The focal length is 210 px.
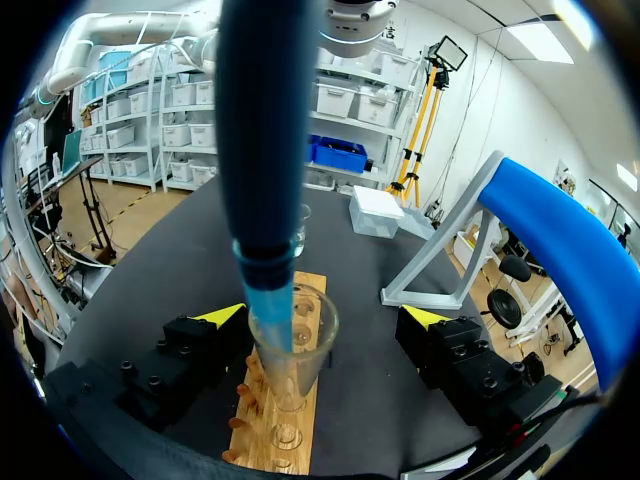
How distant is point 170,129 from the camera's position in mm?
1471

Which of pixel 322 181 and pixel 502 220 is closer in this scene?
pixel 502 220

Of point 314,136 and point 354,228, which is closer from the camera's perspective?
point 354,228

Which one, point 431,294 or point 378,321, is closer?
point 378,321

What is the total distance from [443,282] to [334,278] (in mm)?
237

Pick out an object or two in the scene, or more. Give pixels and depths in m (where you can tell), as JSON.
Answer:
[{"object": "rack", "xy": [283, 432]}, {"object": "clear test tube", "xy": [297, 363]}, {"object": "white box", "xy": [377, 212], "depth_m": 0.439}]

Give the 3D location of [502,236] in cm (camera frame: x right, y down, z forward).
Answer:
(238.2, 3.6, 207.7)

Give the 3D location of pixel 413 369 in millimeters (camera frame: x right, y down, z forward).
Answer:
(119, 182, 221)

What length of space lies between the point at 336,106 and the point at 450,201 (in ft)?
6.255

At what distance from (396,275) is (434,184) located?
90.57 inches

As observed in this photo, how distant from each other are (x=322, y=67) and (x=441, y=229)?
160.1 cm

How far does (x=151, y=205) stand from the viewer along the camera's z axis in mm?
1641

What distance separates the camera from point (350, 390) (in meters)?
0.193

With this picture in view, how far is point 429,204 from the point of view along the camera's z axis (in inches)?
94.12

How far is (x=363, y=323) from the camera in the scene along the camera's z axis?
0.917 ft

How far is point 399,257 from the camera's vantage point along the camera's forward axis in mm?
426

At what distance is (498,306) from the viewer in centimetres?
89.2

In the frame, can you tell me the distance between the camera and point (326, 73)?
153.5cm
